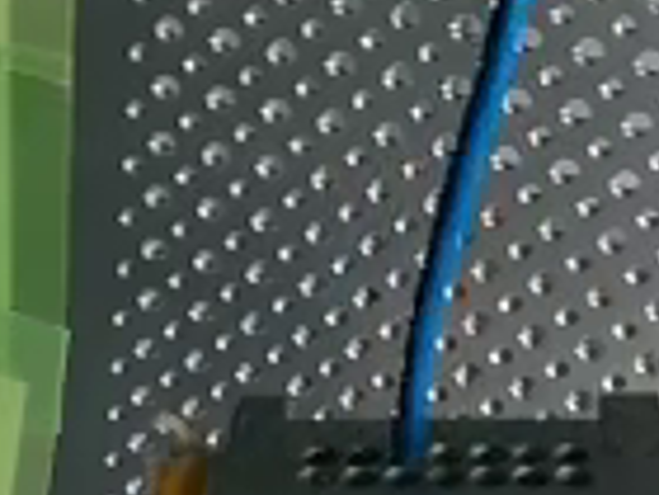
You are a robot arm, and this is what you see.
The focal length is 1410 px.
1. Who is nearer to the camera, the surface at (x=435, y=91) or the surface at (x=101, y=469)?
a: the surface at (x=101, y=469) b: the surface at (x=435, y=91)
b
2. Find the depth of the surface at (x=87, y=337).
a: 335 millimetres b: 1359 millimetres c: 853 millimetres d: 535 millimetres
d
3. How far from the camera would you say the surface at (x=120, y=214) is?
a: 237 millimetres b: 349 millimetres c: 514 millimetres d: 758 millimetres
c
